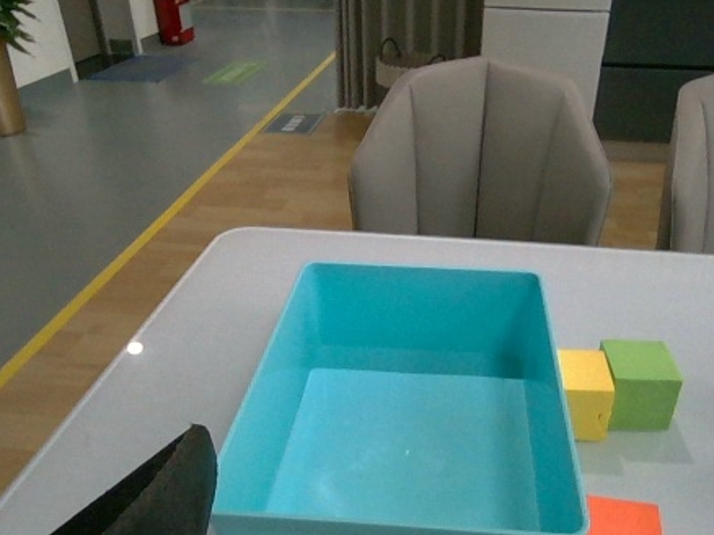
Width-wise, the green block at pixel (x=647, y=380) comes in at 57 mm.
Along the camera's viewing axis, the green block at pixel (x=647, y=380) is 567 mm out.
The estimate for the length of the green block at pixel (x=647, y=380) is 81 mm.
The camera sees the turquoise bin at a depth of 569 mm.
From the lens, the yellow block at pixel (x=582, y=367) is about 582 mm away.
